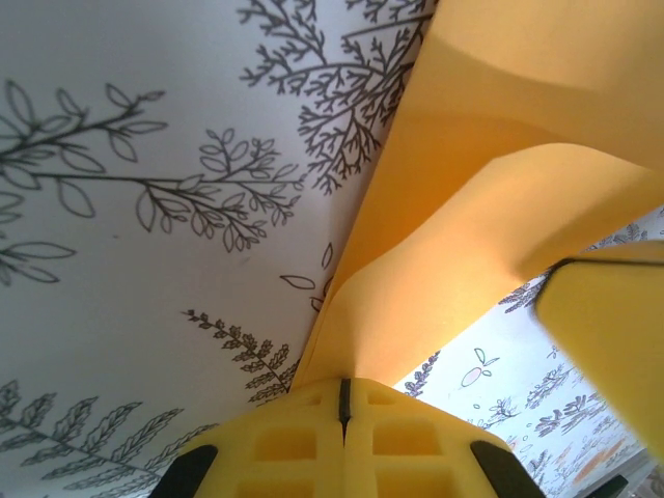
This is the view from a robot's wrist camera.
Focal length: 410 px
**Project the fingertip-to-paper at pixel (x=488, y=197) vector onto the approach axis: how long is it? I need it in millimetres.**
approximately 9mm

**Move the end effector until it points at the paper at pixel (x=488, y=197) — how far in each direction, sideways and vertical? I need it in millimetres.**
right 29mm and up 45mm

